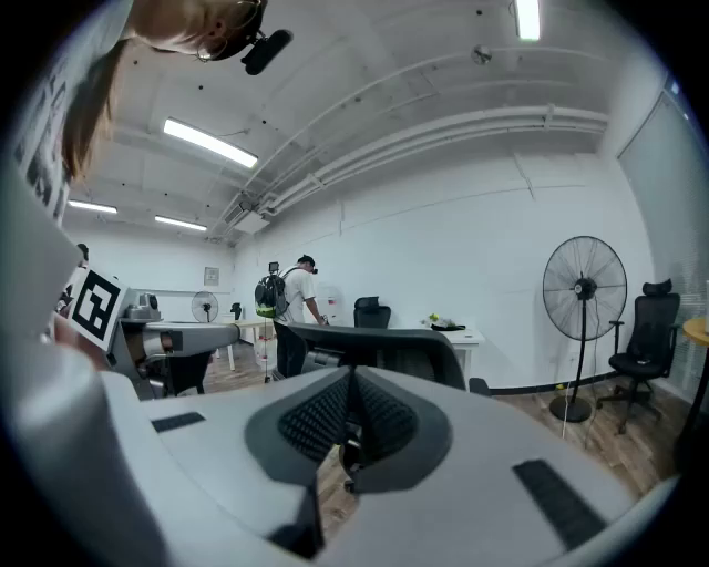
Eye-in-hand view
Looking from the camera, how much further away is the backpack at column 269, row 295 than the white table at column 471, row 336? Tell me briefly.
About 0.48 m further away.
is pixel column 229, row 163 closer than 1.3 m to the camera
No
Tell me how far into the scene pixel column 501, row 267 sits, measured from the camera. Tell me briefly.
1.37 m or so.
